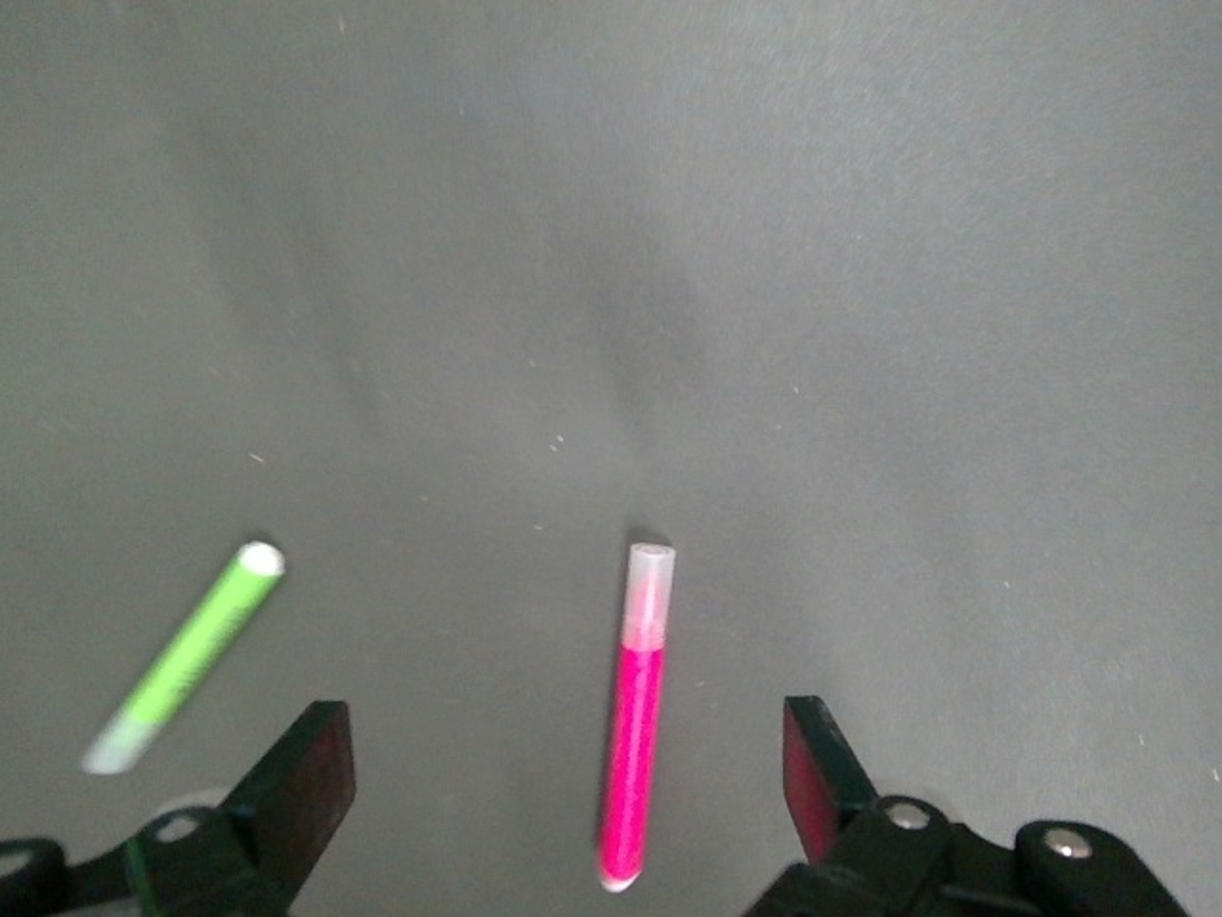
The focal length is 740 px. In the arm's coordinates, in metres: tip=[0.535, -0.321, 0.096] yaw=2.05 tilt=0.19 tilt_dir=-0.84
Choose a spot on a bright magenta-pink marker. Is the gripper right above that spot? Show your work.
Bright magenta-pink marker: pixel (652, 562)
Where the gripper would land: (639, 607)
Offset right in the picture: about 0.005 m
Offset up in the picture: about 0.016 m
Picture right, in the arm's axes = (cos(yaw), sin(yaw)) = (cos(2.05), sin(2.05)) = (-0.461, 0.887)
Picture up, in the arm's axes = (-sin(yaw), cos(yaw)) = (-0.887, -0.461)
Move = offset right * picture right + offset up * picture up = 0.005 * (-0.461, 0.887) + 0.016 * (-0.887, -0.461) = (-0.016, -0.003) m
Target = tip + move = (0.535, -0.321) + (-0.016, -0.003) = (0.519, -0.324) m
Distance to move = sqrt((-0.016)^2 + (-0.003)^2) = 0.016 m
Lined up (within 0.02 m)? 0.016 < 0.02, so yes
